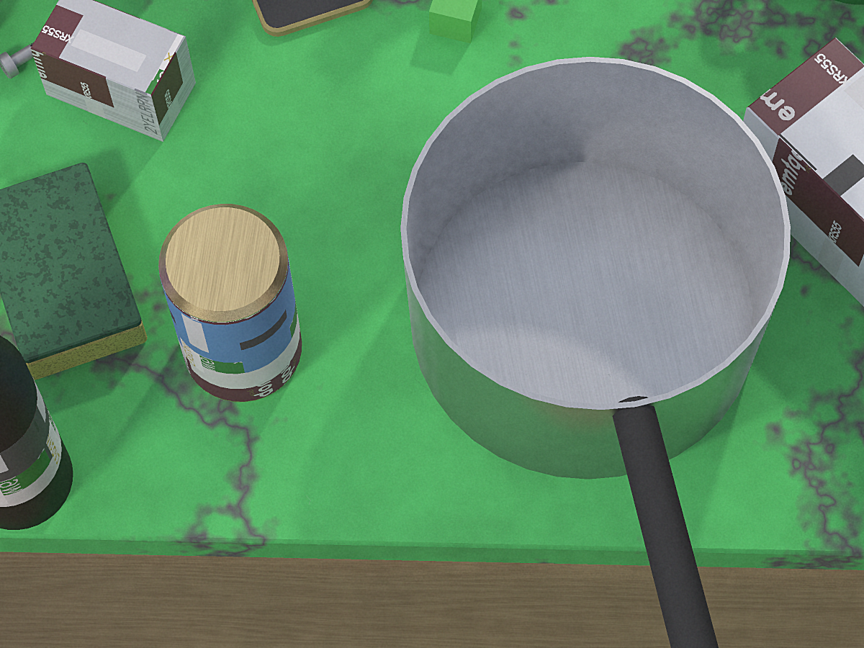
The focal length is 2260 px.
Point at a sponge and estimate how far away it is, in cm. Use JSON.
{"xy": [63, 273], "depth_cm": 124.2}
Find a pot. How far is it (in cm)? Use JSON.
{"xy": [596, 282], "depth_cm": 126.7}
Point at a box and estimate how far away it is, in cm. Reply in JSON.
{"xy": [114, 65], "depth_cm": 126.4}
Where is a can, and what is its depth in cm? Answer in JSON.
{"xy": [232, 301], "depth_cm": 113.6}
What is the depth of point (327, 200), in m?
1.293
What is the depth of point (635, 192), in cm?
128.8
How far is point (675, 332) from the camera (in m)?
1.255
